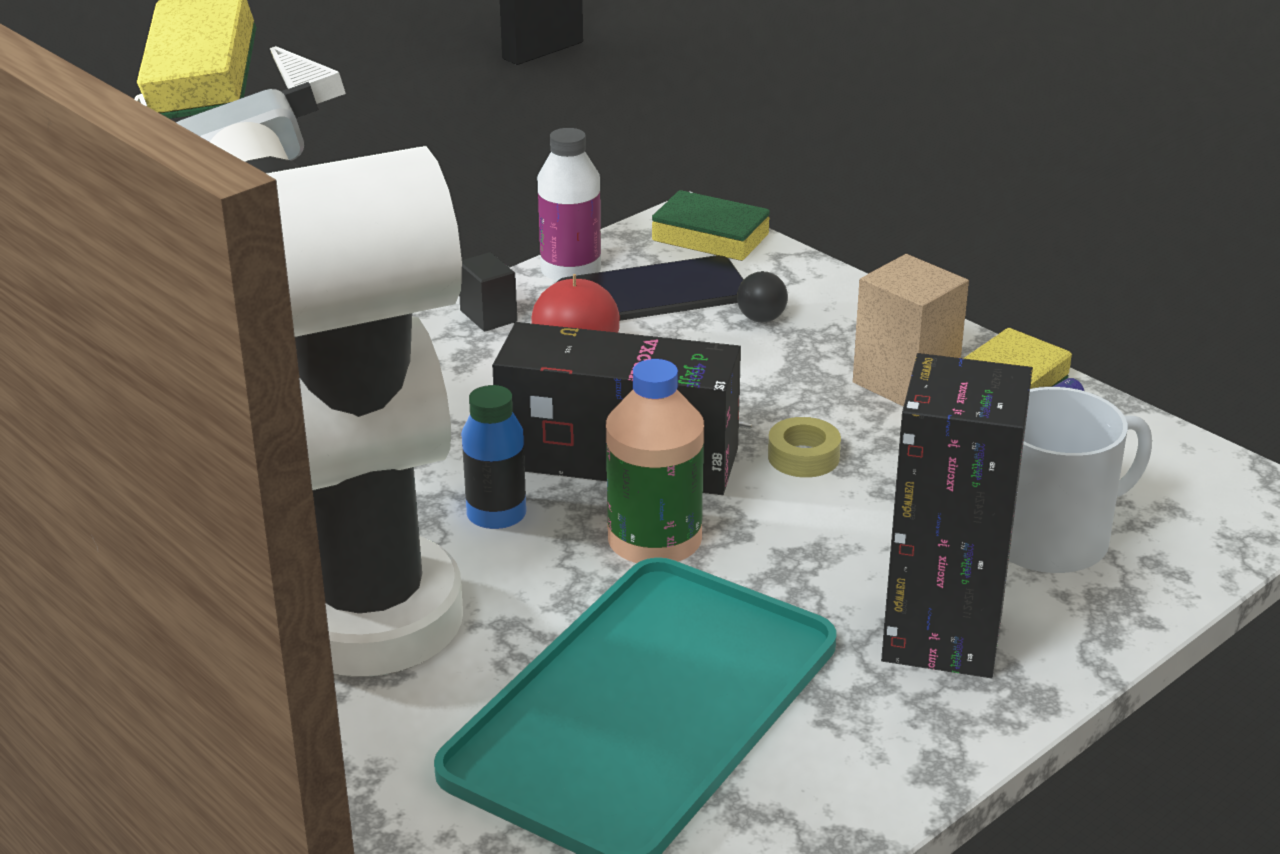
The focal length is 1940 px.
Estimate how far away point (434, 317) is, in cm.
164.1
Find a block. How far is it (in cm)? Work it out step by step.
Location: (488, 292)
Edges: (486, 253), (489, 329)
Span in pixels = √((489 - 486)² + (329 - 253)²) = 76 px
Real span ≈ 6.4 cm
Distance from the camera = focal length · real span / span in pixels = 1940 · 6.4 / 76 = 163.4 cm
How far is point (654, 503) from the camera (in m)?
1.320
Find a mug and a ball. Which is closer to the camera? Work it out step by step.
Mug: pixel (1072, 483), depth ≈ 130.0 cm
Ball: pixel (762, 296), depth ≈ 160.4 cm
Compare the depths: 130.0 < 160.4
Closer: mug
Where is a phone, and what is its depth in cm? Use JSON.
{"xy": [670, 286], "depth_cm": 166.8}
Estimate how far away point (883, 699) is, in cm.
123.1
